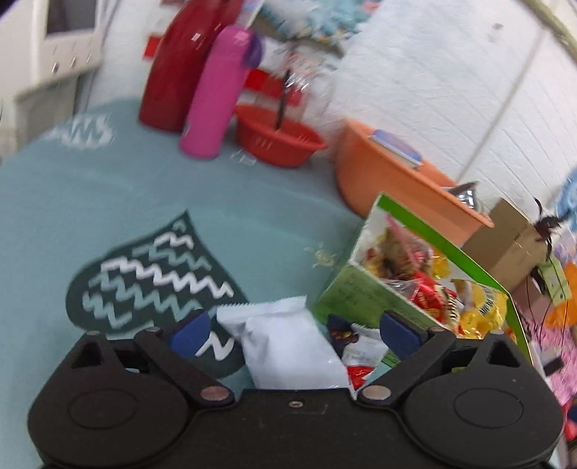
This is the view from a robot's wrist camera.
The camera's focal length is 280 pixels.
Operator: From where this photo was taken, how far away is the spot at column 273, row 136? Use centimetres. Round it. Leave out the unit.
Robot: 39
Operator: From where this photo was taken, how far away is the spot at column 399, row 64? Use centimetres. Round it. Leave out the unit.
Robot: 46
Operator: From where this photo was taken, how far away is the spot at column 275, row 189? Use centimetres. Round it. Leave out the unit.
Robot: 38
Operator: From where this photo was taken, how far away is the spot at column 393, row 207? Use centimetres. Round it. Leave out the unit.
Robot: 35
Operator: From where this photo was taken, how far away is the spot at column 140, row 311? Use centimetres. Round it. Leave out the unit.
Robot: 16
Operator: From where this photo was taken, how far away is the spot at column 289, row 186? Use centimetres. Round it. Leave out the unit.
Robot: 40
